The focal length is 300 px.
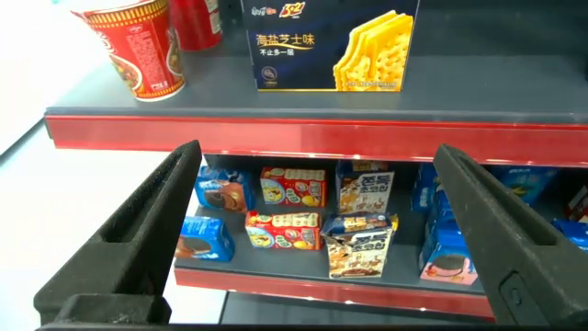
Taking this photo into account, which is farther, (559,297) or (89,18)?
(89,18)

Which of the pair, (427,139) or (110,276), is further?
(427,139)

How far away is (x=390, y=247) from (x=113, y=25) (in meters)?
0.591

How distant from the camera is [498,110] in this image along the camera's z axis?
11.46 inches

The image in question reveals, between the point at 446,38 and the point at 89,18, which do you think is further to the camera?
the point at 446,38

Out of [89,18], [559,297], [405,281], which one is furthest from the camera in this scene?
[405,281]

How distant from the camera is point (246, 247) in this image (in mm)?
656

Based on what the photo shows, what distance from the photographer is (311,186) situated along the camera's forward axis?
26.23 inches

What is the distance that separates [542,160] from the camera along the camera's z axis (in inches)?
11.56

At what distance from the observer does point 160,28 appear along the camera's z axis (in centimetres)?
31.3

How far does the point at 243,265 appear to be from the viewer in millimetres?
635

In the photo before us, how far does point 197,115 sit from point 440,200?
1.512 feet

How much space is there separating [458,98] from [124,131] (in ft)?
1.249

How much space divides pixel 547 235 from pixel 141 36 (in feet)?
1.146

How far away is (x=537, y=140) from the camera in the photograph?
285mm

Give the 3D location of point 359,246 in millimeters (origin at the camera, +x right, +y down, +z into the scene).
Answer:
(115, 130, 522)

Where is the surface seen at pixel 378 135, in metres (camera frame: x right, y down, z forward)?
(0.086, -0.036, 0.306)

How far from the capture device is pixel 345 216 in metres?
0.529

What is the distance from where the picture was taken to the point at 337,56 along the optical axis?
0.305 metres

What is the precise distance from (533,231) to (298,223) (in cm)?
52.2

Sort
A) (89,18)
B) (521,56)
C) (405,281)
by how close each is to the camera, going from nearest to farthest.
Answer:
1. (89,18)
2. (521,56)
3. (405,281)

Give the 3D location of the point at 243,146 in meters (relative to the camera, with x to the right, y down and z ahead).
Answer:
(-0.055, -0.028, 0.343)

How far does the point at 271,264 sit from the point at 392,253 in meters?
0.251
